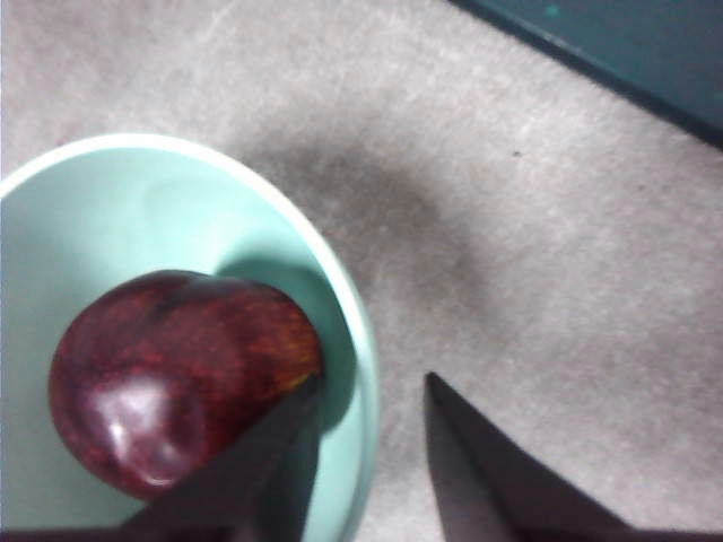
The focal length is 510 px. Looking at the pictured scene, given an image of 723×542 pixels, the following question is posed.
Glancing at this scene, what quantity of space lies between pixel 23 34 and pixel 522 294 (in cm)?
20.6

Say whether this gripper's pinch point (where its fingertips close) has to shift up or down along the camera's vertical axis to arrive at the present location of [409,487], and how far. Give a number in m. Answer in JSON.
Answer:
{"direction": "down", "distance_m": 0.035}

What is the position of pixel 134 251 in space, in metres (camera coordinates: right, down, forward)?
(-0.072, -0.006, 0.156)

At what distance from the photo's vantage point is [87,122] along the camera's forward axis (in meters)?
0.184

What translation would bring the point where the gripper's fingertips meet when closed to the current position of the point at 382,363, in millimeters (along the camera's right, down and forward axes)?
(3, -1, 32)

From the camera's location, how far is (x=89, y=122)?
184 mm

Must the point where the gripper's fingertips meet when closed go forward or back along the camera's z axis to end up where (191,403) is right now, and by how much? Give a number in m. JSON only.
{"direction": "back", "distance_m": 0.019}

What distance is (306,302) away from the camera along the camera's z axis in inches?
5.94

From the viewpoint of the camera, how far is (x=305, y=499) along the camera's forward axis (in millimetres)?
105

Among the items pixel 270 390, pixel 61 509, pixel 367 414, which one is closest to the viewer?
pixel 367 414

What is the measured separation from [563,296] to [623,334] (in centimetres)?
1.8

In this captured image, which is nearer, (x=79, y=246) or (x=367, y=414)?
(x=367, y=414)

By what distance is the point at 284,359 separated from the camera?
122 millimetres

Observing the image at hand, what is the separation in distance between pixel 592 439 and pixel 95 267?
15.1cm

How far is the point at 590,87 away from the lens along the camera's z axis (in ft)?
0.472

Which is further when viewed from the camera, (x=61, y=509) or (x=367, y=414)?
(x=61, y=509)

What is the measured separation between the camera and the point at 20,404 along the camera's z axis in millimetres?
141

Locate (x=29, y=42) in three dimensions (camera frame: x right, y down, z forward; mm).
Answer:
(-129, -86, 192)

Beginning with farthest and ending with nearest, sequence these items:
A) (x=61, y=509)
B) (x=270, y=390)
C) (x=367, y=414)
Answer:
(x=61, y=509)
(x=270, y=390)
(x=367, y=414)

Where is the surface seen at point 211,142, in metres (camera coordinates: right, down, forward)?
(-0.053, -0.043, 0.172)

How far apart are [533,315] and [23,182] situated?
0.452 ft

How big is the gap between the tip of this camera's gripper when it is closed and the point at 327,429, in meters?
0.022

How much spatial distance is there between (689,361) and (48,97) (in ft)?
0.749

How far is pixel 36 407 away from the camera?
144 mm

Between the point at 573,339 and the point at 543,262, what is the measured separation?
0.075 feet

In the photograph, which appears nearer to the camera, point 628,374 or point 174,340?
point 174,340

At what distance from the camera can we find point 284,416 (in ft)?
0.328
